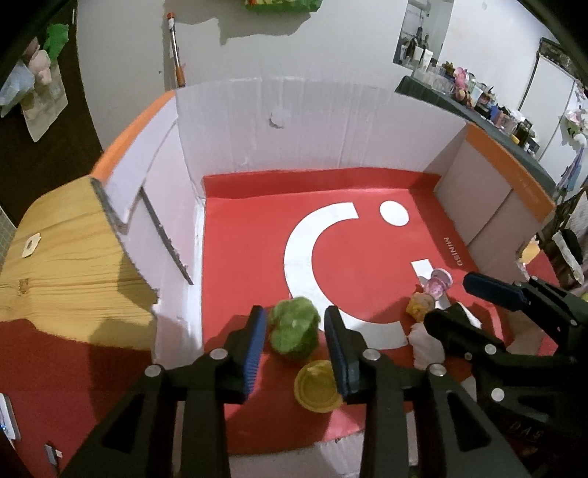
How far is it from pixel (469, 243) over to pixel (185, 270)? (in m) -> The distance is about 0.270 meters.
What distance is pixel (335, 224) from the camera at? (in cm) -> Maybe 19.4 centimeters.
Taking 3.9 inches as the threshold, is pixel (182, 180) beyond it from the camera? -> Yep
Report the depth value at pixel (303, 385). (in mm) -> That's 107 millimeters.
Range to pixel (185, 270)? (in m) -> I'd say 0.138 meters.
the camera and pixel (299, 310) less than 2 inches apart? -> Nope
